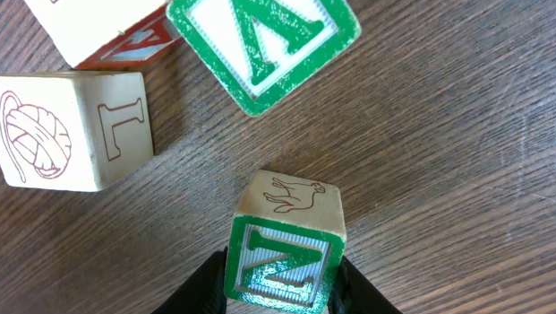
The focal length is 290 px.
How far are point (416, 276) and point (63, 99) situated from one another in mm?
125

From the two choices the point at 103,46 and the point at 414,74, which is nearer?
the point at 103,46

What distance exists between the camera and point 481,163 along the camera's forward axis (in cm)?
9.1

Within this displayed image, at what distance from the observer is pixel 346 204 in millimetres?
101

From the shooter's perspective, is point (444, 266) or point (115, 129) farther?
point (444, 266)

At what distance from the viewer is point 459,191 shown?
0.095m

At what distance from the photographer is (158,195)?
110 mm

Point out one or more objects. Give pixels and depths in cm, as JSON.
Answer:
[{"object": "circle", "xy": [38, 139], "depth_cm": 7.4}, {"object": "cube", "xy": [262, 42], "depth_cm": 5.9}]

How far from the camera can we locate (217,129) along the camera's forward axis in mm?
98

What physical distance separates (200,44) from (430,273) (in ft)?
0.356

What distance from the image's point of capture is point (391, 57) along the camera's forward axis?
0.276 feet

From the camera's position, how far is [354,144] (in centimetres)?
9.4

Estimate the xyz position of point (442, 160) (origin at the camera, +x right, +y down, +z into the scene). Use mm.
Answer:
(52, 1, 92)

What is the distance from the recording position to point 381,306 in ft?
0.196

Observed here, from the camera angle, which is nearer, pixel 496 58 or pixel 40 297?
pixel 496 58

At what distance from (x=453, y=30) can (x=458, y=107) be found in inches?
0.86

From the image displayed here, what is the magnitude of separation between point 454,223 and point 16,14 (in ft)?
0.531

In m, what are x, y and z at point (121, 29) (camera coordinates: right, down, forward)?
(-0.034, -0.027, 0.062)
